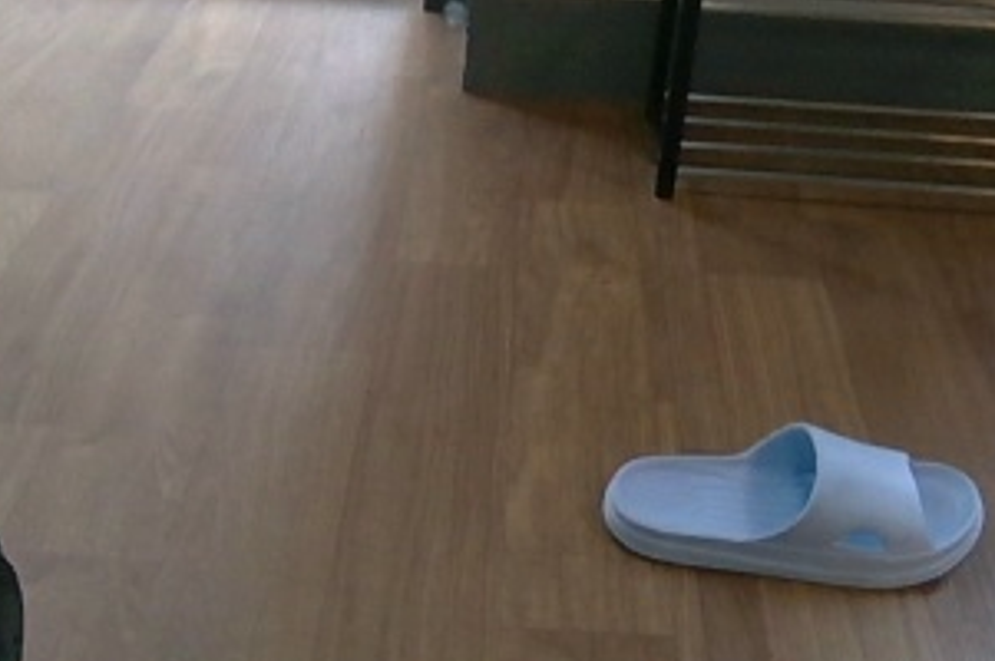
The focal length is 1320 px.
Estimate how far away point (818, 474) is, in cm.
77.5
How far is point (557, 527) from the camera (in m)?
0.85
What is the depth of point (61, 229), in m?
1.18
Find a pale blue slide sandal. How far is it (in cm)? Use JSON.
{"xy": [818, 504], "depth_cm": 77.2}
